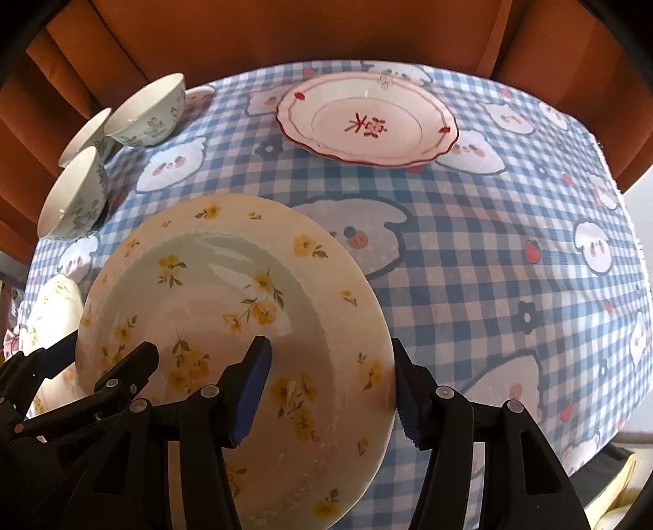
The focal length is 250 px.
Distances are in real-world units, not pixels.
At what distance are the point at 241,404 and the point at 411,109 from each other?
0.300m

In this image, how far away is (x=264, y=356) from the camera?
0.338ft

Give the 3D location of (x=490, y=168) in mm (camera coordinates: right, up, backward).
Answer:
(180, 122, -210)

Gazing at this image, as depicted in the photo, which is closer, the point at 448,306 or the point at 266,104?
the point at 448,306

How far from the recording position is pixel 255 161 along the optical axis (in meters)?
0.221

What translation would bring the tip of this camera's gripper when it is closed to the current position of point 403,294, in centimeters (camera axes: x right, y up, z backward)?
(5.4, 2.6, -4.3)

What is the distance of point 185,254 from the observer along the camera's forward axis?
13.0 cm

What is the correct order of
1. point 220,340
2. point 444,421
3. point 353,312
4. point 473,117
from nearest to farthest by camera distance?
point 444,421 < point 353,312 < point 220,340 < point 473,117

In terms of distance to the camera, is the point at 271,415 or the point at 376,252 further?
the point at 376,252

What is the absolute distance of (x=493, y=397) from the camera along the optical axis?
0.143 m

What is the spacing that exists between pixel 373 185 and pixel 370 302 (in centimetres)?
13.6

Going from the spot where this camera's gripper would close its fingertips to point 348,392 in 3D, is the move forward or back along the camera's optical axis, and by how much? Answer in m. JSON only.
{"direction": "back", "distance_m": 0.037}

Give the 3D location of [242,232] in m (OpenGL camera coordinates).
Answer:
(-0.042, 0.024, -0.121)

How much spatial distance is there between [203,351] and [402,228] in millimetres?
165

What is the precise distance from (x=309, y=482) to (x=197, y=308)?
0.111 meters

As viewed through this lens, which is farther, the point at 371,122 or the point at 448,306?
the point at 371,122

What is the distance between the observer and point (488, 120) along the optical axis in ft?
0.791

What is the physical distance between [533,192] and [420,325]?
0.219m

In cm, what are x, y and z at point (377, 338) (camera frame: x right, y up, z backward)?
(2.1, -2.4, -9.9)

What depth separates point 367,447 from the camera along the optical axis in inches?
3.24

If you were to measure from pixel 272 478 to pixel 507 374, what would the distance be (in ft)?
0.579

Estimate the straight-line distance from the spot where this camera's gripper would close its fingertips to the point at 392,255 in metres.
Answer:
0.090

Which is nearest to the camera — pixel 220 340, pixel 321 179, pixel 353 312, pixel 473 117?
pixel 353 312

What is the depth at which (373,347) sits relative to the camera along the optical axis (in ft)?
0.319

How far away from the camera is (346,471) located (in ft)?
0.260

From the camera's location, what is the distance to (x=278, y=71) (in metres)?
0.285

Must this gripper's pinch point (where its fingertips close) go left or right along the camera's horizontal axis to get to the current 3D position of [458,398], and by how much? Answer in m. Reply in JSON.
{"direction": "right", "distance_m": 0.043}
